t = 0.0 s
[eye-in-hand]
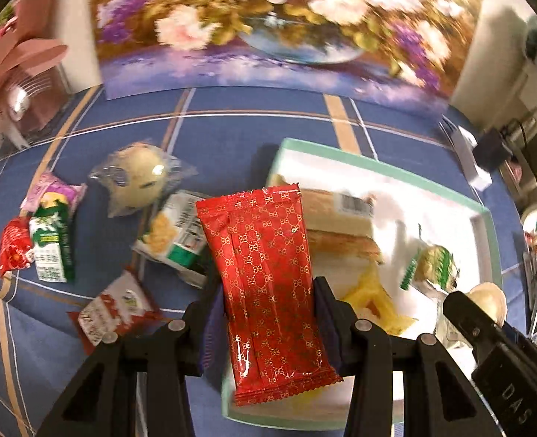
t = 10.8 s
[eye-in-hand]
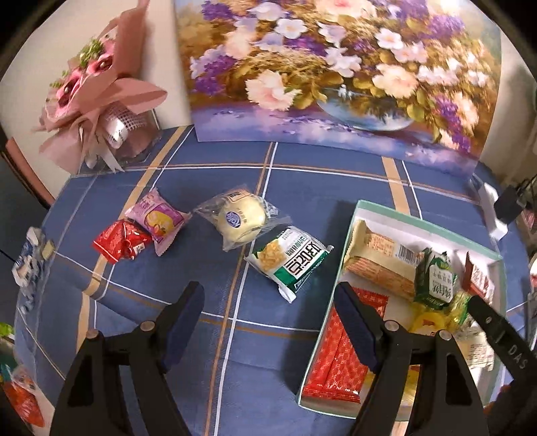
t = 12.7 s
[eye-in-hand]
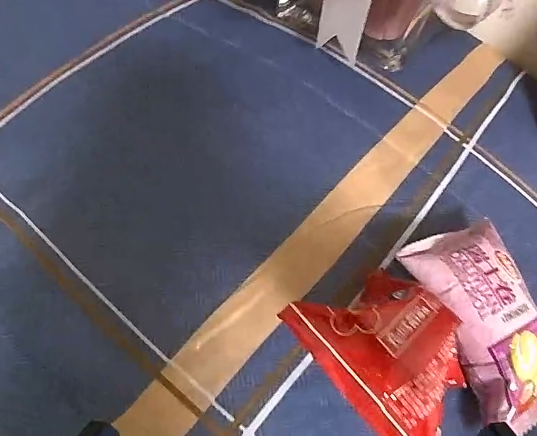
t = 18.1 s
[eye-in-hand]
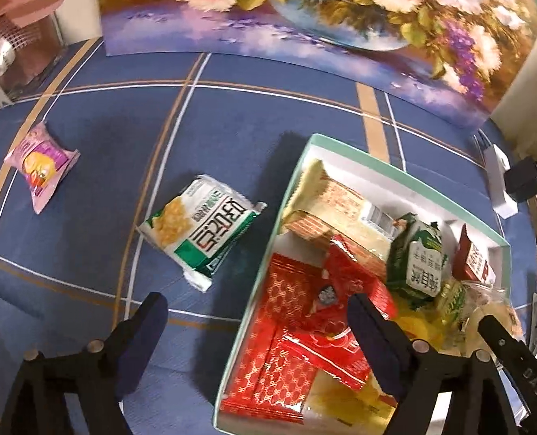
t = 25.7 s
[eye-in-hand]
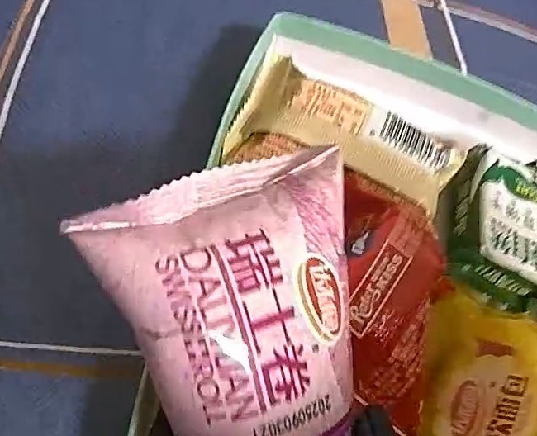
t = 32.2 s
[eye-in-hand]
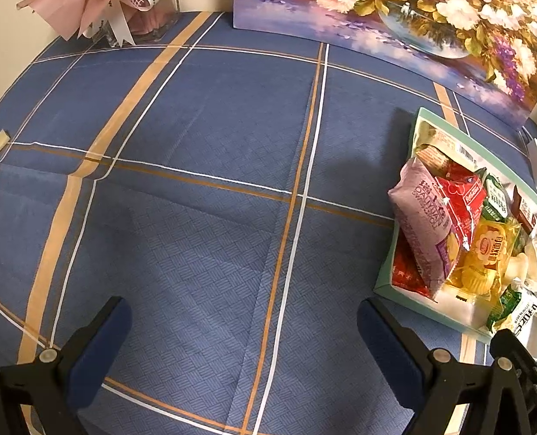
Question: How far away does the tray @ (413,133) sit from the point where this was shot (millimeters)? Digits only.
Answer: 249

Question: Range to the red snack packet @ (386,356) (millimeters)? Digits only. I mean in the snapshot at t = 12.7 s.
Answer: 137

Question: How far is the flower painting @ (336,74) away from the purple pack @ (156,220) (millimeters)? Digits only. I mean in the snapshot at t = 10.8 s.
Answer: 329

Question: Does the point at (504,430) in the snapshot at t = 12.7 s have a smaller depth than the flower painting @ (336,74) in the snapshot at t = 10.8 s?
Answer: yes

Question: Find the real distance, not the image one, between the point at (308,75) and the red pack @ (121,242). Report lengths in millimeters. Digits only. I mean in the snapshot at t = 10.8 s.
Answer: 351

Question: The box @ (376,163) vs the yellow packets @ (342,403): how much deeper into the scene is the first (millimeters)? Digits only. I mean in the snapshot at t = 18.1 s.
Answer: 64

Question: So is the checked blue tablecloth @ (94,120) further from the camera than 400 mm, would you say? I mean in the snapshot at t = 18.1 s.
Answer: no

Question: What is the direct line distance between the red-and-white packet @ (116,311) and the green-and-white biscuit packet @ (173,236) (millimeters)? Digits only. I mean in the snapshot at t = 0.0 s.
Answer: 74

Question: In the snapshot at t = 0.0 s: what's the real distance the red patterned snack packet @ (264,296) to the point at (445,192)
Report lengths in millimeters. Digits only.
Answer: 240

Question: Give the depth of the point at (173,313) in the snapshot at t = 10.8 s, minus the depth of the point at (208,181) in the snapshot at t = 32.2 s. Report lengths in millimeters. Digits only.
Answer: -165

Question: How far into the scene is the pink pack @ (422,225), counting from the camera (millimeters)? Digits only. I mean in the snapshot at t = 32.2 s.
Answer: 172

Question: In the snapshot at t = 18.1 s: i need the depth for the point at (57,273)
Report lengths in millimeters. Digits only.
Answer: 150

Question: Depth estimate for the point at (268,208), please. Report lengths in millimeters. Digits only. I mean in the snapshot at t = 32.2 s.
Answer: 235

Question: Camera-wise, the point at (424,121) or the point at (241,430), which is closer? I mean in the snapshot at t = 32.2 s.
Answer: point at (241,430)

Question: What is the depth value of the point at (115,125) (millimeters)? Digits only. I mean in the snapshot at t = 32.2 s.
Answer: 267

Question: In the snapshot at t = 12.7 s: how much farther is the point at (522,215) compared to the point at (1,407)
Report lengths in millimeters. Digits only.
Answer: 92

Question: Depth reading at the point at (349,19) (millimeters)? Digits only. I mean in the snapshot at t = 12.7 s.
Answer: 238

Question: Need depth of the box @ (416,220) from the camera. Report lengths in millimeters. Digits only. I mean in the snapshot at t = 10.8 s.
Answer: 210

